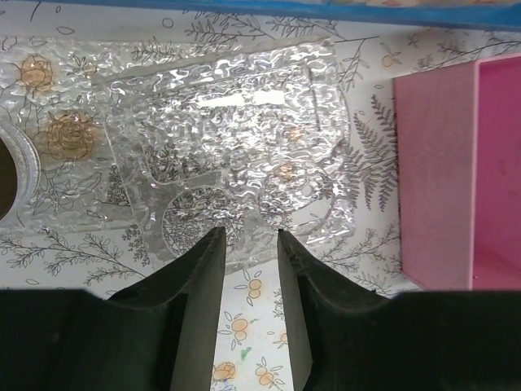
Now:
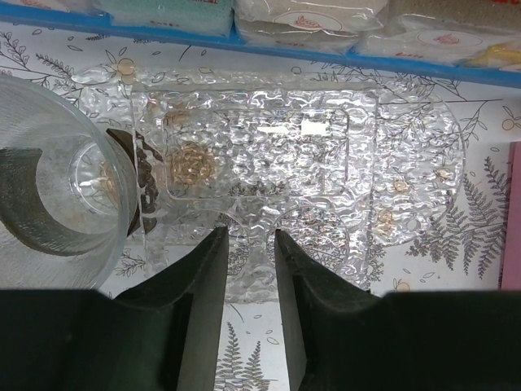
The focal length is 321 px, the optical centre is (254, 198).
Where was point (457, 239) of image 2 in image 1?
[356, 177]
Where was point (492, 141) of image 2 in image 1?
[375, 78]
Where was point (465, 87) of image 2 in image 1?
[342, 26]
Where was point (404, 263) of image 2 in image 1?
[310, 208]
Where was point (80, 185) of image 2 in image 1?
out of view
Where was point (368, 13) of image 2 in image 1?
out of view
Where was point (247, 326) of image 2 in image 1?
hidden
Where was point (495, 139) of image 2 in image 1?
[377, 77]
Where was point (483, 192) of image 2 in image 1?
[374, 129]
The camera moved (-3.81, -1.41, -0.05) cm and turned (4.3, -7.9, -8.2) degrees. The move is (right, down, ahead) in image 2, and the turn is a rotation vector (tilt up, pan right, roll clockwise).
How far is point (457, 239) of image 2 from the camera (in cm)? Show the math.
Same point in image 1: (356, 177)
Lens distortion: small
Without the rotation = (356, 177) rotated by (-4.3, 7.9, 8.2) degrees = (407, 219)
Shift in x = 407 - 457 = -50 px
Pixels from centre = 407 - 254 = 153 px
Depth = (focal length · move right - pixels from centre · move ahead) / shift = (321 · (-3.81) - 153 · (-0.05)) / (-50) = (-1223.01 - (-7.65)) / (-50) = -1215.36 / (-50) = 24.3 cm
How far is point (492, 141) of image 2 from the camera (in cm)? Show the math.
Same point in image 1: (375, 78)
Lens distortion: small
Without the rotation = (375, 78) rotated by (-4.3, 7.9, 8.2) degrees = (440, 120)
Shift in x = 440 - 492 = -52 px
Pixels from centre = 440 - 254 = 186 px
Depth = (focal length · move right - pixels from centre · move ahead) / shift = (321 · (-3.81) - 186 · (-0.05)) / (-52) = (-1223.01 - (-9.3)) / (-52) = -1213.71 / (-52) = 23.3 cm
